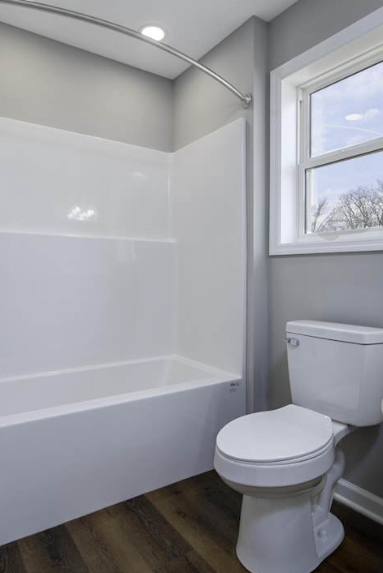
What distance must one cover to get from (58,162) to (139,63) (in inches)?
35.6

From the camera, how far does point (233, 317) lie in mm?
2235

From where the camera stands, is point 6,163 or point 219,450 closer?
point 219,450

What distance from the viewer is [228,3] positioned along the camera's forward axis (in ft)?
6.48

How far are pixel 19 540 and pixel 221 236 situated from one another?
174 cm

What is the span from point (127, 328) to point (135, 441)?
89 cm

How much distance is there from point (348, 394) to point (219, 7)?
2.01m

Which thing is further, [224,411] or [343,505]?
[224,411]

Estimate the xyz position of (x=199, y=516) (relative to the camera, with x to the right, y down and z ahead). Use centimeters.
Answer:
(3, 99, 170)

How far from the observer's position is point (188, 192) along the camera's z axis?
2.62m

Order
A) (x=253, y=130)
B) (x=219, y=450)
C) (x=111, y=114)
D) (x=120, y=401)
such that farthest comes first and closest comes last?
1. (x=111, y=114)
2. (x=253, y=130)
3. (x=120, y=401)
4. (x=219, y=450)

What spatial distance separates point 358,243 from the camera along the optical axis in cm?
170

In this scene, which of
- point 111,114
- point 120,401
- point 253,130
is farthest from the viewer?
point 111,114

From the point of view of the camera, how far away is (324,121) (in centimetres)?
205

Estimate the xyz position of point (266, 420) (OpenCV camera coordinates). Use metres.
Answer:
(0.30, 0.53, 1.56)

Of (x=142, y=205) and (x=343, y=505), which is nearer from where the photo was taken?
(x=343, y=505)

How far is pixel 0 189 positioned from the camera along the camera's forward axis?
2.14 meters

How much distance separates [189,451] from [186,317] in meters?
0.91

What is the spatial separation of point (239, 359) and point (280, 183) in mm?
1004

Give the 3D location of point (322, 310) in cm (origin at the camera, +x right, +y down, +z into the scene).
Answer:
(63, 11, 190)

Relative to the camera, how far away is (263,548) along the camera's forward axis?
1378 mm

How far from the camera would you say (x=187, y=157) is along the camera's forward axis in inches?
104

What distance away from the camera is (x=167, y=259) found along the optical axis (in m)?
2.74
